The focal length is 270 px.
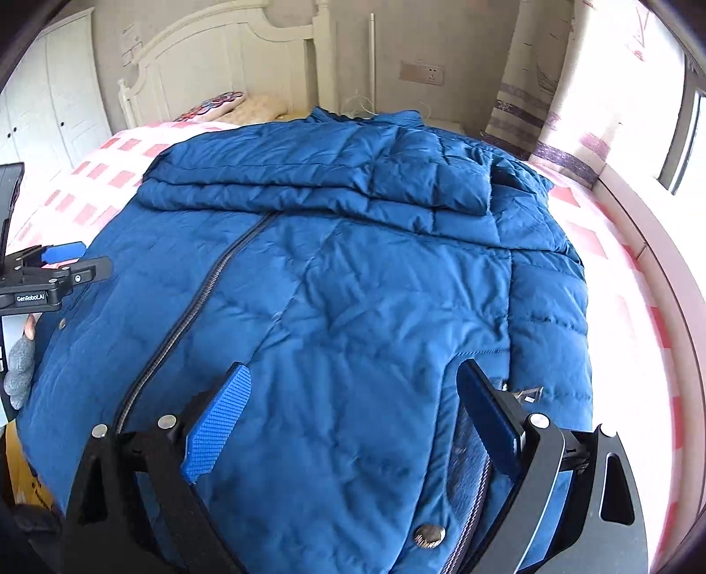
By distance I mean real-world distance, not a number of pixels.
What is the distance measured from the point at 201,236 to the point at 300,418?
0.570 ft

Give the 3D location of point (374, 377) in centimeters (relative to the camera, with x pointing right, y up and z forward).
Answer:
(1.0, -4.1, 12.7)

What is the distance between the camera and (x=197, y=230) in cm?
21.0

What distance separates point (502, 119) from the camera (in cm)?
59.4

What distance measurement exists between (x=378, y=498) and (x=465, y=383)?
6.2 cm

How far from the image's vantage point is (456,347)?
0.453 ft

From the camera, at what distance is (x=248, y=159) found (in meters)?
0.24

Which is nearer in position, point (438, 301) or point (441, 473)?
point (441, 473)

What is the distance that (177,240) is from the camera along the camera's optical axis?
20.4cm

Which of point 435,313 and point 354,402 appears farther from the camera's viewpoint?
point 435,313

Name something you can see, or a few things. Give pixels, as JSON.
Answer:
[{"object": "white headboard", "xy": [212, 58]}, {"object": "hem snap", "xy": [428, 537]}, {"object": "window ledge", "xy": [653, 247]}]

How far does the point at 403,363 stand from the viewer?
13.2 centimetres

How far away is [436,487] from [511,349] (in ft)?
0.28

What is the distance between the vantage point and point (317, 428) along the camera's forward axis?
110mm

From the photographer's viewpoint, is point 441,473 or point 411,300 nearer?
point 441,473

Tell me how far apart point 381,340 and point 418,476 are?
0.235 ft

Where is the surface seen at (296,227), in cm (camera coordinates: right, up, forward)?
(-4.4, 4.9, 19.9)

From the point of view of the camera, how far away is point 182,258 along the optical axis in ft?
0.61
